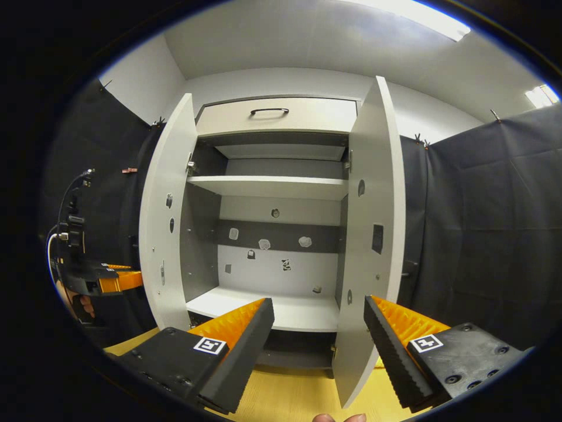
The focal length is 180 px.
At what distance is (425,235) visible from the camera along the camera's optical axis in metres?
0.652

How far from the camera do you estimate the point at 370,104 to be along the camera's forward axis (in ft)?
0.691

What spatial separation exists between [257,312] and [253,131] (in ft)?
1.607

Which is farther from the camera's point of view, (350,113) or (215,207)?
(215,207)

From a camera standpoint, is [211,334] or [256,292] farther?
[256,292]

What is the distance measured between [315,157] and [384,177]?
18.73 inches

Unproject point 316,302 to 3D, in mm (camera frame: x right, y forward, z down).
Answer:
(113, 546, 368)

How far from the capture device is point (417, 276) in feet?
2.120

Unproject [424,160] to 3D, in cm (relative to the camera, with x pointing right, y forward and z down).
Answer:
(76.6, 69.8, -35.4)

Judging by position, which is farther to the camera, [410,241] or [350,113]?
[410,241]

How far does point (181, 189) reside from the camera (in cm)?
44.8

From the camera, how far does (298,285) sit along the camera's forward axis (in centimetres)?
62.7

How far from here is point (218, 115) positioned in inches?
18.44

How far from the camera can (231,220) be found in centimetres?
68.4

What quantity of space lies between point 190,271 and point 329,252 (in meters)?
0.507

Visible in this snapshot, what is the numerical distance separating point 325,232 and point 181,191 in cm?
51.8

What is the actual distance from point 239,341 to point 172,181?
1.534ft

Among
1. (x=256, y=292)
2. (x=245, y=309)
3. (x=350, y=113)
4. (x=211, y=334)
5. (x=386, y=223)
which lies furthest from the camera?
(x=256, y=292)

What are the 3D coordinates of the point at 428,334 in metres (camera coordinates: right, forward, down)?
(0.075, 0.043, 0.076)

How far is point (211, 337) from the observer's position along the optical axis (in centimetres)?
6.9

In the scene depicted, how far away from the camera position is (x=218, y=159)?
63.3 centimetres

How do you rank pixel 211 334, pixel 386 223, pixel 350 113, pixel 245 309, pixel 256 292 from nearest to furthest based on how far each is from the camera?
pixel 211 334
pixel 245 309
pixel 386 223
pixel 350 113
pixel 256 292

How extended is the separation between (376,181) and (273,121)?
369 mm
